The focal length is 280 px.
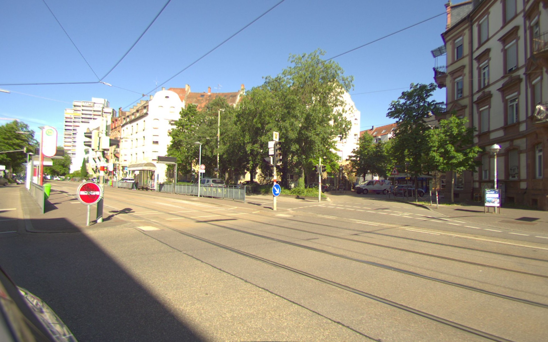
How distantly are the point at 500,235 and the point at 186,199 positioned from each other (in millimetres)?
17873

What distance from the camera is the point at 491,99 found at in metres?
22.0

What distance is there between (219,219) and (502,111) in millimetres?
21877

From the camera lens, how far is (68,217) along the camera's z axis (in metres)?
11.0

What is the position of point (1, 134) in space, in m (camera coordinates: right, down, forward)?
(-59.59, -7.80, 63.33)

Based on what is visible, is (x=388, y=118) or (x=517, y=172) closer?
(x=517, y=172)

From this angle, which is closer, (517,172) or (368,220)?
(368,220)

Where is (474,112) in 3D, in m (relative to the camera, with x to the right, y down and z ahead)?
(17.57, -4.82, 24.39)

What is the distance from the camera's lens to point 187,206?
56.5ft

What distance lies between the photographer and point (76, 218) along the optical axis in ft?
34.7

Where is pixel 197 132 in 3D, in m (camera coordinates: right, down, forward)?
(-9.90, -5.03, 39.04)

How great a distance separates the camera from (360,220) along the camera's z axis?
11509mm

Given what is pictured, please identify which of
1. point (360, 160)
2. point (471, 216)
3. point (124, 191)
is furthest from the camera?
point (360, 160)

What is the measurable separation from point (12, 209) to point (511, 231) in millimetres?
21658

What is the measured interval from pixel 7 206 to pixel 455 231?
2121 cm

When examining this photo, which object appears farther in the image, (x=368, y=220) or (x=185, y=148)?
(x=185, y=148)

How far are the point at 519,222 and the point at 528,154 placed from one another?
28.5ft

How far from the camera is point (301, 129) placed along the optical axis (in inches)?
932

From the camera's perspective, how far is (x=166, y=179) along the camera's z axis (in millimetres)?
61352

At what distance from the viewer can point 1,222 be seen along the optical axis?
32.8 feet

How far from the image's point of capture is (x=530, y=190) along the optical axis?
695 inches

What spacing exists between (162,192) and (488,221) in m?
24.8

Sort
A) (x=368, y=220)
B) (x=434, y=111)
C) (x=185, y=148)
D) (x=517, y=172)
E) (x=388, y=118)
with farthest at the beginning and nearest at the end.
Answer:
1. (x=185, y=148)
2. (x=388, y=118)
3. (x=434, y=111)
4. (x=517, y=172)
5. (x=368, y=220)
